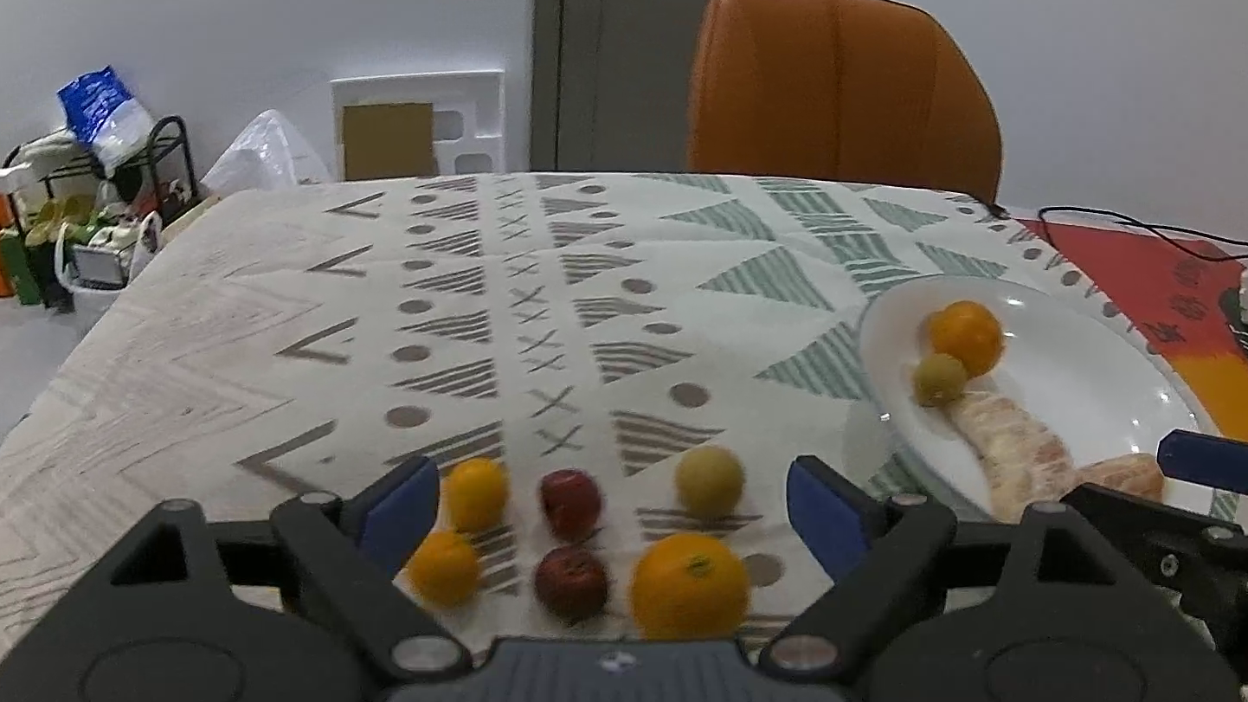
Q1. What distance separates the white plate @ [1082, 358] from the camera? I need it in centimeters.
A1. Estimated at 30.1 cm.

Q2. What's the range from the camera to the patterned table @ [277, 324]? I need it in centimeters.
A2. About 31.5 cm from the camera.

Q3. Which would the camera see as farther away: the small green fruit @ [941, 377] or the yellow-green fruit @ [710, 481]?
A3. I think the small green fruit.

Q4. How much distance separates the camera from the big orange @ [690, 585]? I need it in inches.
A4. Around 7.0 in.

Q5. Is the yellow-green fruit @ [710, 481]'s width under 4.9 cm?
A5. yep

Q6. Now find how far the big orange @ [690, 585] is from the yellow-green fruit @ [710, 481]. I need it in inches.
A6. It comes to 2.2 in.

